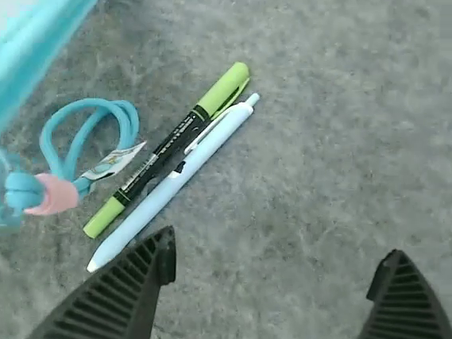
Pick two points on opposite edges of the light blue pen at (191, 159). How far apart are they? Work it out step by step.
Real span ≈ 14.8 cm
Endpoints: (87, 270), (254, 93)
Span in the image = √((254 − 87)² + (270 − 93)²) = 243 px
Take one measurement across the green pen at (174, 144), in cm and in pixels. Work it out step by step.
Real span ≈ 14.4 cm
Endpoints: (87, 234), (248, 68)
Span in the image = √((248 − 87)² + (234 − 68)²) = 231 px
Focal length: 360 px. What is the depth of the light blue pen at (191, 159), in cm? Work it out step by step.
Distance from the camera = focal length × real span / span in the image = 360 × 14.8 / 243 = 21.9 cm
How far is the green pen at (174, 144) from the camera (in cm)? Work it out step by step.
Distance from the camera = focal length × real span / span in the image = 360 × 14.4 / 231 = 22.4 cm
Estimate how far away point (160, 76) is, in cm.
23.5
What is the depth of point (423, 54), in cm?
24.5
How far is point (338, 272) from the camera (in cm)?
21.3
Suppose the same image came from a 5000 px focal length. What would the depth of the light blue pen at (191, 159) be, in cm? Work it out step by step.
Distance from the camera = focal length × real span / span in the image = 5000 × 14.8 / 243 = 304.5 cm
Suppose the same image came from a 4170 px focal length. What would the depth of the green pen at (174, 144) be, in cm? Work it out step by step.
Distance from the camera = focal length × real span / span in the image = 4170 × 14.4 / 231 = 259.9 cm
